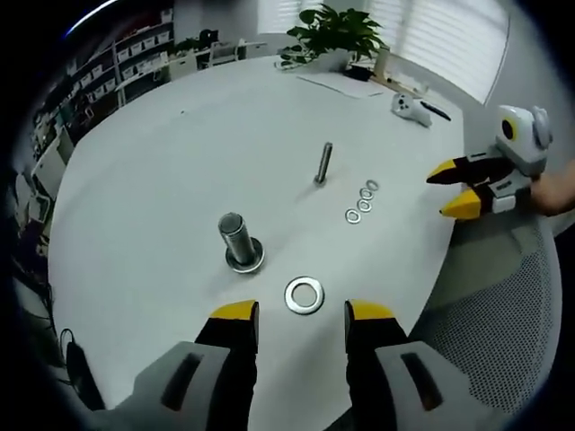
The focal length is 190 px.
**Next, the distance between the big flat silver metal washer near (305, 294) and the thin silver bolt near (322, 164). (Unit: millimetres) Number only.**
142

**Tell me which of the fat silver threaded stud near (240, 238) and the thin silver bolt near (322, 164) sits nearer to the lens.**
fat silver threaded stud

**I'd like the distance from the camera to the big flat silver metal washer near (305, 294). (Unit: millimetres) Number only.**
164

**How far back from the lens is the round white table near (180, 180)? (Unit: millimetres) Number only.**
230

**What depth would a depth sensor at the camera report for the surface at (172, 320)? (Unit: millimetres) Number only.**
134

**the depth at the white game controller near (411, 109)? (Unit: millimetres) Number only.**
396

